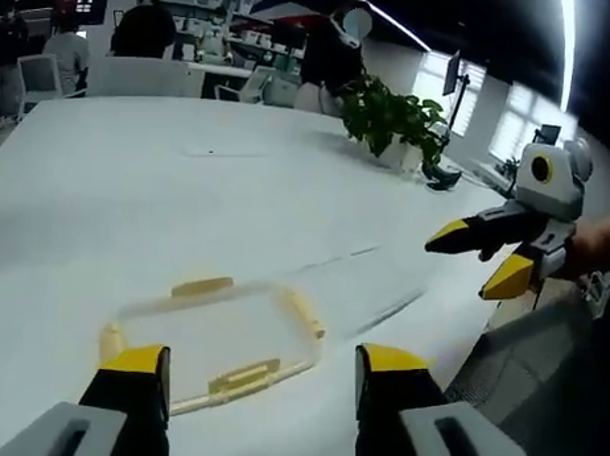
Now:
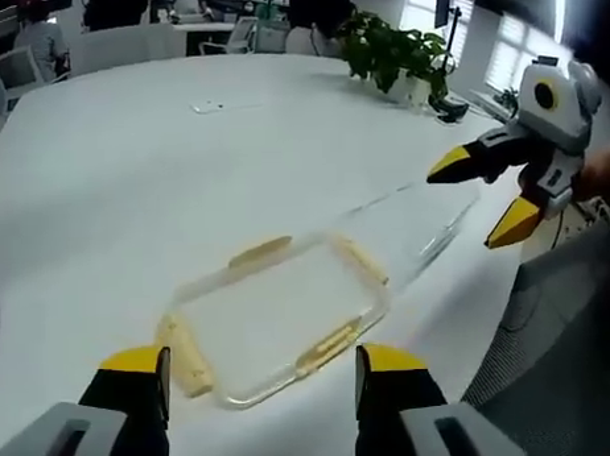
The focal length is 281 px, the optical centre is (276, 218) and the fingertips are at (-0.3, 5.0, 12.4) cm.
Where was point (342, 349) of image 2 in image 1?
[260, 387]
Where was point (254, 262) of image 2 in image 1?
[194, 297]
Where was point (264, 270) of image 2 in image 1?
[204, 306]
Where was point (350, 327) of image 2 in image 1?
[266, 367]
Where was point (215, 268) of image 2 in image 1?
[161, 293]
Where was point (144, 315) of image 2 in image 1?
[91, 320]
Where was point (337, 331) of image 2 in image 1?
[251, 367]
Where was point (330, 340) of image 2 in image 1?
[242, 374]
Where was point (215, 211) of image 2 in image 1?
[176, 246]
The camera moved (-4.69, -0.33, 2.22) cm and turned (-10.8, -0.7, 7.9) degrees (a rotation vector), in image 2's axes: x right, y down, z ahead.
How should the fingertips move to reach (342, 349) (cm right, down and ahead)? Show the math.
Match in image 1: (260, 387)
Lens distortion: too large to triangulate
Depth ~ 20.0 cm
Right of the camera ~ 5.2 cm
Down from the camera ~ 10.4 cm
From the fingertips = (right, down, depth) - fingertips = (5.2, 10.4, 20.0) - (-0.3, 5.0, 12.4) = (5.5, 5.4, 7.6) cm
Between the fingers? no
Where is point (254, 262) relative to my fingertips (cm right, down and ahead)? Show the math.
Match in image 1: (194, 297)
Lens distortion: small
Corrected for the turn = (194, 297) rotated by (10.8, 0.7, -7.9) degrees = (208, 252)
Disparity in x = 208 - 254 = -46 px
Pixels from centre = 208 - 276 = -68 px
Depth = (focal length * move right - pixels from centre * move ahead) / disparity = (281 * (-4.69) - (-68) * 2.22) / (-46) = (-1317.89 - (-150.96)) / (-46) = -1166.93 / (-46) = 25.4 cm
Right of the camera = (x - centre x) * depth / focal length = (254 - 276) * 25.4 / 281 = -2.0 cm
Down from the camera = (y - centre y) * depth / focal length = (262 - 218) * 25.4 / 281 = 4.0 cm
From the fingertips = (right, down, depth) - fingertips = (-2.0, 4.0, 25.4) - (-0.3, 5.0, 12.4) = (-1.7, -1.0, 13.0) cm
Between the fingers? no
